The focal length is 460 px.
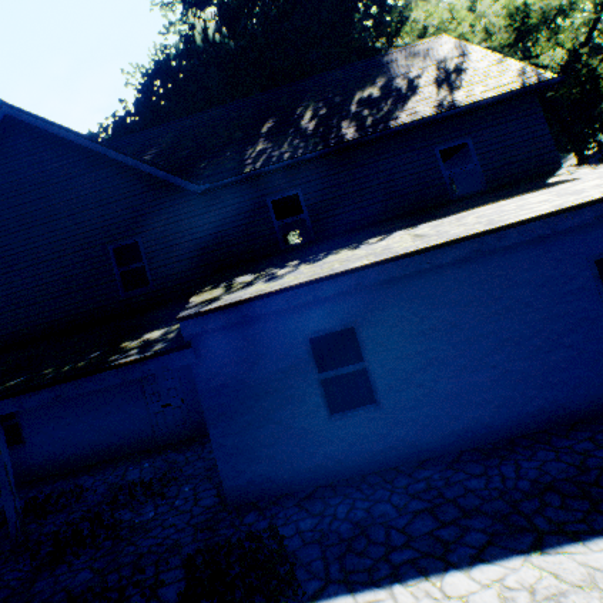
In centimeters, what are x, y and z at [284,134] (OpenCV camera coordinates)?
(-57, -542, 1421)

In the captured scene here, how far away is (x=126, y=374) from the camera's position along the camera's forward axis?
27.2ft

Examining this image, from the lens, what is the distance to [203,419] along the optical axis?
44.2 ft

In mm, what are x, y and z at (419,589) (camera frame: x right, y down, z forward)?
(1211, 3015, 5477)

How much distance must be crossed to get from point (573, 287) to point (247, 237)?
26.3ft

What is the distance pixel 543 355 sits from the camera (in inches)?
331

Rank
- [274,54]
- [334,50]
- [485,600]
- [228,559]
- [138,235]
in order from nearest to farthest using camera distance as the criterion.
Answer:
1. [485,600]
2. [228,559]
3. [138,235]
4. [274,54]
5. [334,50]

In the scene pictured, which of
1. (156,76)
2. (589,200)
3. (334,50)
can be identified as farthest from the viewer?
(156,76)

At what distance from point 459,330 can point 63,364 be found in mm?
7736

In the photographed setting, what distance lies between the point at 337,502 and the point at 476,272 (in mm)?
4458

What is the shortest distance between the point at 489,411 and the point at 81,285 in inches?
438

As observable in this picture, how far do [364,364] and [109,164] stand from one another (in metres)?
9.90

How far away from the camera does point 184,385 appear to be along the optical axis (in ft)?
44.0

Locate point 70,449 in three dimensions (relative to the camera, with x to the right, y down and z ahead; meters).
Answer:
(-6.89, 4.34, 13.46)

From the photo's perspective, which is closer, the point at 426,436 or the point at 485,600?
the point at 485,600

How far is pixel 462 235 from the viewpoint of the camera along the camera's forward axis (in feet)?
26.8

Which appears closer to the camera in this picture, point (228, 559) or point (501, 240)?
point (228, 559)

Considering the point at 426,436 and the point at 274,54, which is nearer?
the point at 426,436

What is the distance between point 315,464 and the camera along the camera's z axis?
846 centimetres

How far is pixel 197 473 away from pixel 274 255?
18.5ft

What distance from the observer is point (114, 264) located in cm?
1319

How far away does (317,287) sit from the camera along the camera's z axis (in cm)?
825

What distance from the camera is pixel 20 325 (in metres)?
13.3
